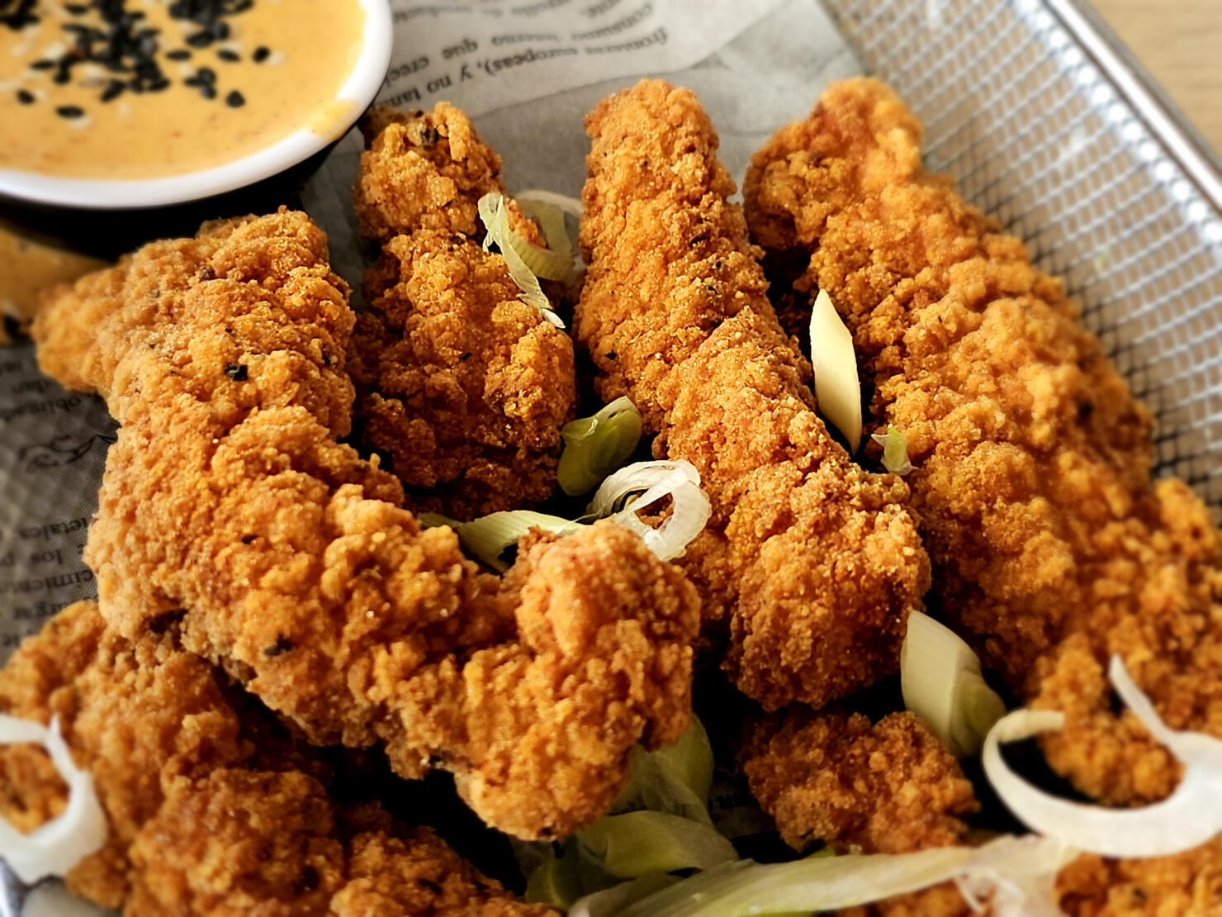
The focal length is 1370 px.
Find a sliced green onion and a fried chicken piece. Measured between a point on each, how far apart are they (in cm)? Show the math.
Sliced green onion: pixel (835, 371), depth ≈ 24.2 cm
Fried chicken piece: pixel (348, 544), depth ≈ 19.5 cm
Difference in the image plane ≈ 8.2 cm
Depth difference = 24.2 − 19.5 = 4.7 cm
Total distance = √(difference in the image plane² + depth difference²) = √(8.2² + 4.7²) = 9.5 cm
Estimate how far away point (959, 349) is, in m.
0.234
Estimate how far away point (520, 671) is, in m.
0.195
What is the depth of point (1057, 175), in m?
0.256
